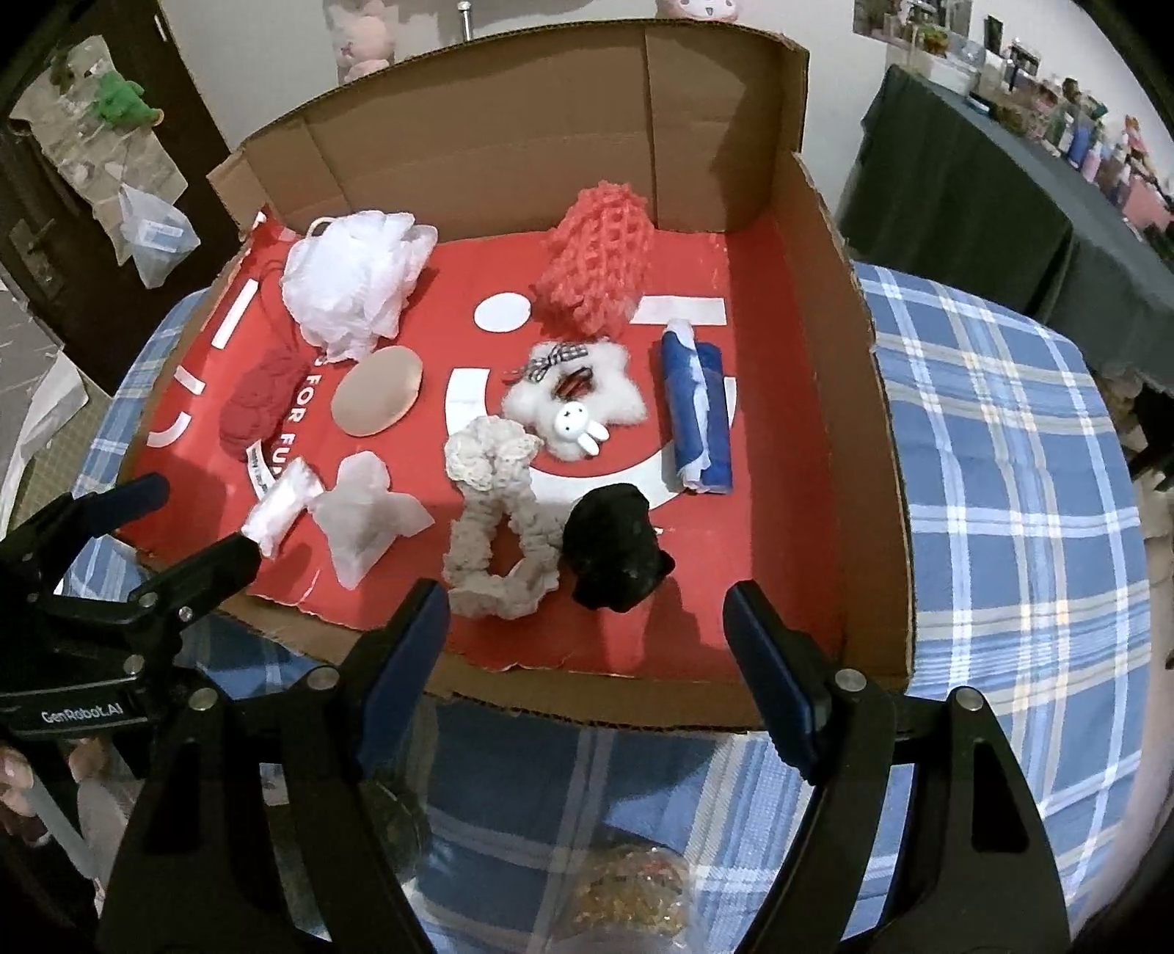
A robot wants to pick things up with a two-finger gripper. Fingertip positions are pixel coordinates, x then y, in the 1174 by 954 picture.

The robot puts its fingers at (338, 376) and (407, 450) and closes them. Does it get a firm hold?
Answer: No

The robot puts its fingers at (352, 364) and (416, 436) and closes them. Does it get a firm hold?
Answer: No

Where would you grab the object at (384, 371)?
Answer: [[325, 423], [441, 365]]

